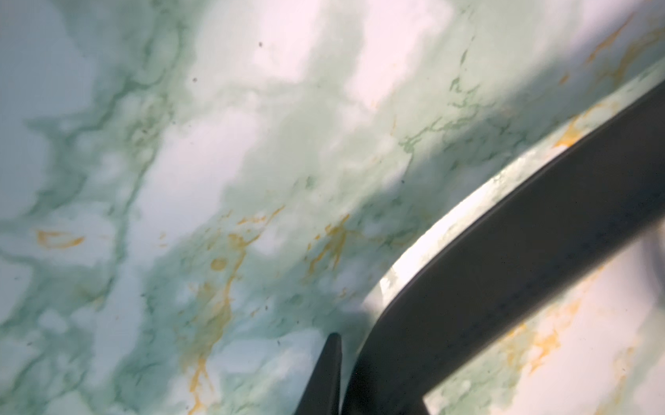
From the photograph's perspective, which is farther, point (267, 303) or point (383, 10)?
point (267, 303)

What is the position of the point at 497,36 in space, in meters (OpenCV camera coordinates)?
(0.049, -0.048, 0.074)

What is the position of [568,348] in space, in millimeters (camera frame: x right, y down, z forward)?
(106, 60, 112)

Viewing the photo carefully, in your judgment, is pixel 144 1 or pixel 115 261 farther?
pixel 115 261

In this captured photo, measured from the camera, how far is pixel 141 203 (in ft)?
0.28

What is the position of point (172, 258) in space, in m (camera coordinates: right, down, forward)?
(-0.051, 0.015, 0.090)

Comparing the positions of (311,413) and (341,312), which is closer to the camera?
(311,413)

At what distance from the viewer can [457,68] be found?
0.08 m

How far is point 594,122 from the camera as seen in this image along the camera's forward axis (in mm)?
82

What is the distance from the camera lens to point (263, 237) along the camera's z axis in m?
0.09

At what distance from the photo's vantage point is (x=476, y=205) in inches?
3.52

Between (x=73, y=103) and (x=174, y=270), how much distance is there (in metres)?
0.05

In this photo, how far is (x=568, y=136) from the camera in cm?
8.3

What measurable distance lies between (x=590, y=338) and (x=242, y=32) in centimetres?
17.6

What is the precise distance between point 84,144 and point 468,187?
0.12 metres

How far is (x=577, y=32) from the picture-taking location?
7.4cm

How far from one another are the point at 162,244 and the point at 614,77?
0.15 metres

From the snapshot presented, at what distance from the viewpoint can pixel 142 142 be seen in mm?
79

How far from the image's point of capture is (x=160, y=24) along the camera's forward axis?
2.79 inches

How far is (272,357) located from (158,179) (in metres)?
0.07

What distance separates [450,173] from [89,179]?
0.11 m
